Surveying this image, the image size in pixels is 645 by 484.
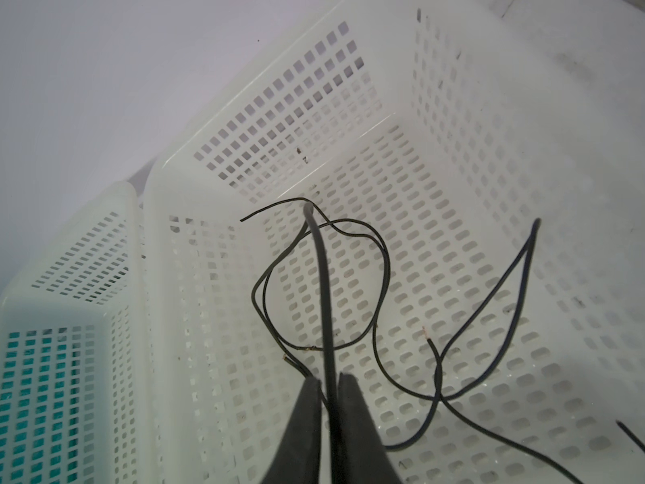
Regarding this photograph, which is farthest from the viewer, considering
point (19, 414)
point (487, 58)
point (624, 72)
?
point (19, 414)

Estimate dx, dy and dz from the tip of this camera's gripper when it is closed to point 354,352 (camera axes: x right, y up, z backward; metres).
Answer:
(0.025, -0.035, -0.126)

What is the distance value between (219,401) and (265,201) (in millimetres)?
178

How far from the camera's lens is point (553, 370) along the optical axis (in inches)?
6.53

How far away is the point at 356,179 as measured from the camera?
0.845ft

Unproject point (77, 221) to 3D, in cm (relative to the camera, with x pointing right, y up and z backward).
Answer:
(-25.6, 2.1, -28.9)

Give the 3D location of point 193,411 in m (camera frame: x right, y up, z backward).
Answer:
(-0.081, -0.099, -0.176)

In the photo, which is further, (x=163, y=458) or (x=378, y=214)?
(x=378, y=214)

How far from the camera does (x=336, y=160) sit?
10.72 inches

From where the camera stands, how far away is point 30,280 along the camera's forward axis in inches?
12.81

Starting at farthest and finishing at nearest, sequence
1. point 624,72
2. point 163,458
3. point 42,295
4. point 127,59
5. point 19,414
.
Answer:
1. point 42,295
2. point 19,414
3. point 127,59
4. point 624,72
5. point 163,458

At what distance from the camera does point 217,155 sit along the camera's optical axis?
0.251 m

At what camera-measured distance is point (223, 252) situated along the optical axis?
0.260 m

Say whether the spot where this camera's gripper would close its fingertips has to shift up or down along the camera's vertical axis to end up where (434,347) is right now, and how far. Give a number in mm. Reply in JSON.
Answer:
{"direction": "down", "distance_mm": 23}

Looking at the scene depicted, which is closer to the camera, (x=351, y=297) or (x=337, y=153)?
(x=351, y=297)

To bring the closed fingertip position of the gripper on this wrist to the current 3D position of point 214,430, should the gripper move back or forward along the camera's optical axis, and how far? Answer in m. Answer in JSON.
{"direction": "forward", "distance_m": 0.083}

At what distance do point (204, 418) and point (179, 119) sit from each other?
25.5cm

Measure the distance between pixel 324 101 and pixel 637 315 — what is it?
0.766 ft

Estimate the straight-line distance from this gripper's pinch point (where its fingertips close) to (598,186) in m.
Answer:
0.132

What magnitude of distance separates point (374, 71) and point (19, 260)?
0.463 m

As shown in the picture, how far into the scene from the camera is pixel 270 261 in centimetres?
27.8

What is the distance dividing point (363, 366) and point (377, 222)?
0.111 m

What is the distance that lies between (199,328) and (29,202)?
251 millimetres

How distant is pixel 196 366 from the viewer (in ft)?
0.625

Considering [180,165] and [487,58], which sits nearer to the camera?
[487,58]

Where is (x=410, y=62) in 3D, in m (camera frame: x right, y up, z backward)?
(0.067, 0.128, -0.202)

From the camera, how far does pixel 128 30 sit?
21.0 centimetres
